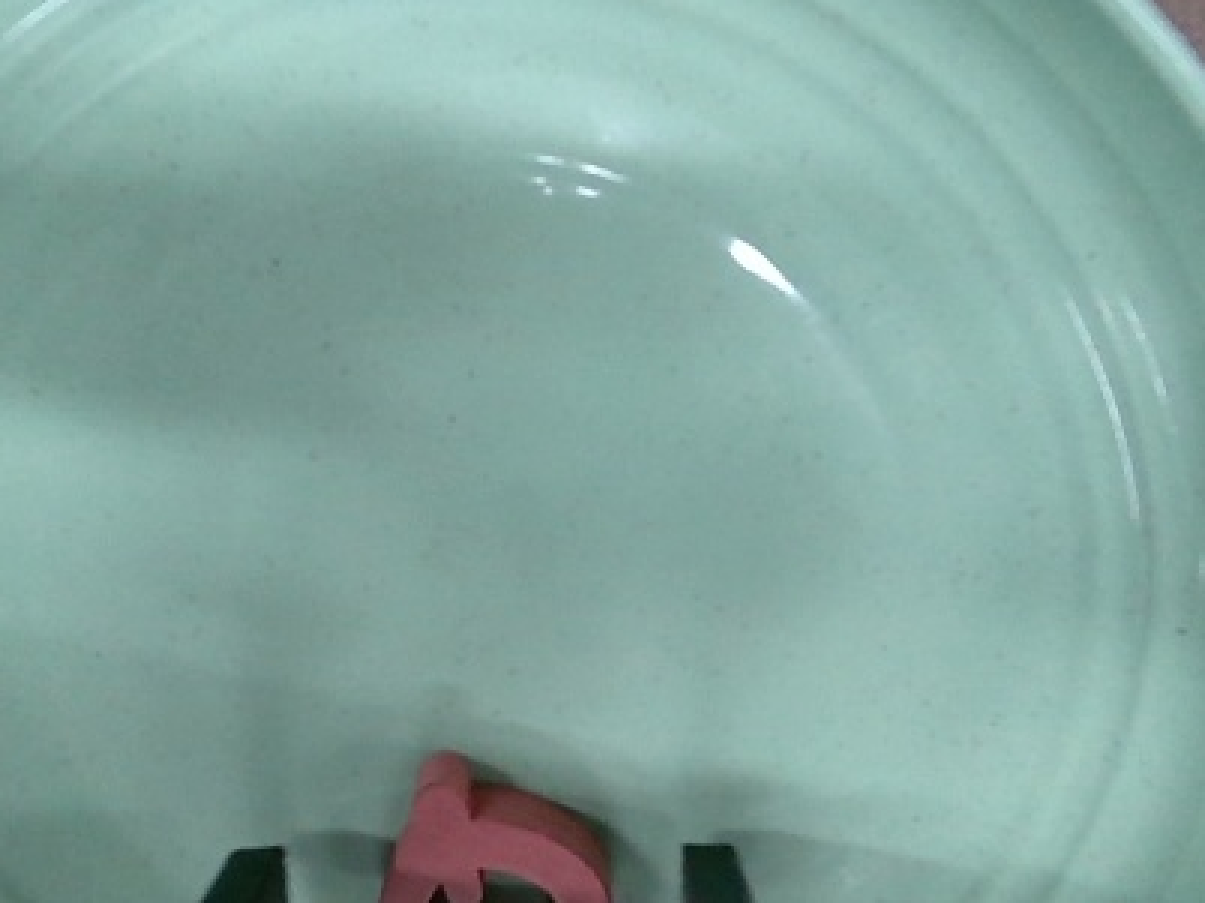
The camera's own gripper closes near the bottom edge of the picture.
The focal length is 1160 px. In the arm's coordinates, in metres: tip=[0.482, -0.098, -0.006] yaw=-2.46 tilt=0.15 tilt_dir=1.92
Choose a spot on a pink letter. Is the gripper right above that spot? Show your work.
Pink letter: at (493, 889)
Where the gripper would land: (482, 901)
Gap right in the image ≈ 0.001 m
Gap up in the image ≈ 0.007 m
Image right, in the arm's axes = (cos(yaw), sin(yaw)) = (cos(-2.46), sin(-2.46)) = (-0.777, -0.630)
Image up, in the arm's axes = (-sin(yaw), cos(yaw)) = (0.630, -0.777)
Move = gap right × image right + gap up × image up = 0.001 × (-0.777, -0.630) + 0.007 × (0.630, -0.777) = (0.004, -0.006) m
Goal = tip + move = (0.482, -0.098) + (0.004, -0.006) = (0.486, -0.104) m
Length of the move = √(0.004² + (-0.006)²) = 0.007 m
Lined up (within 0.02 m)? 0.007 < 0.02, so yes
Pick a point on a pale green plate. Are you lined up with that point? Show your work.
Pale green plate: at (493, 208)
Where the gripper would land: (482, 901)
Gap right in the image ≈ 0.004 m
Gap up in the image ≈ 0.096 m
Image right, in the arm's axes = (cos(yaw), sin(yaw)) = (cos(-2.46), sin(-2.46)) = (-0.777, -0.630)
Image up, in the arm's axes = (-sin(yaw), cos(yaw)) = (0.630, -0.777)
Move = gap right × image right + gap up × image up = 0.004 × (-0.777, -0.630) + 0.096 × (0.630, -0.777) = (0.057, -0.077) m
Goal = tip + move = (0.482, -0.098) + (0.057, -0.077) = (0.539, -0.175) m
Length of the move = √(0.057² + (-0.077)²) = 0.096 m
Lined up (within 0.02 m)? 0.096 ≥ 0.02, so no
